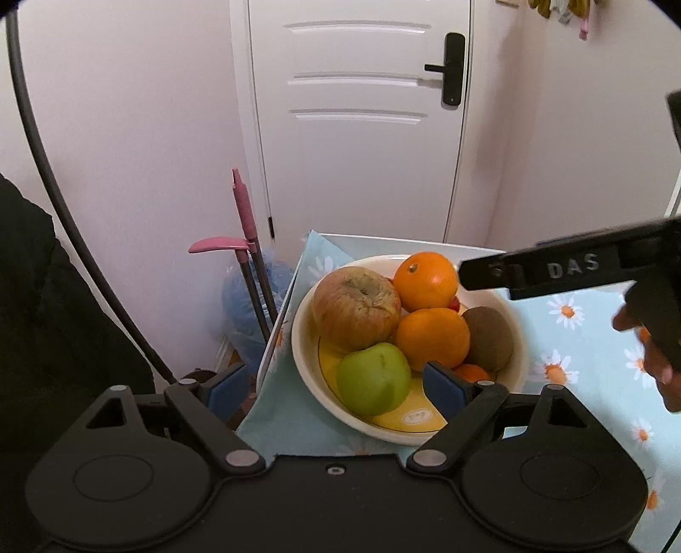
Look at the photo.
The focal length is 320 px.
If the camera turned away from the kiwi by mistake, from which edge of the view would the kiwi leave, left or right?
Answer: right
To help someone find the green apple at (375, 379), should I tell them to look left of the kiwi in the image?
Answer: yes
